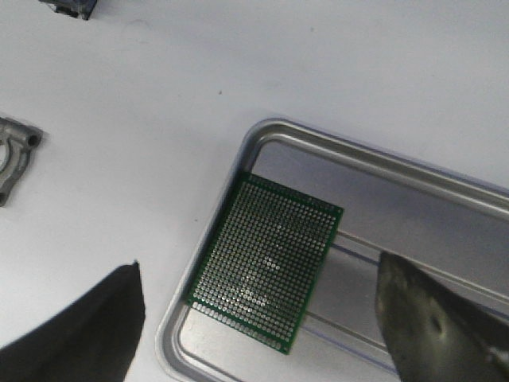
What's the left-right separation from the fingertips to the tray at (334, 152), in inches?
1.6 inches to the right
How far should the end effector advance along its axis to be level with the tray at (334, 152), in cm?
about 10.2 centimeters
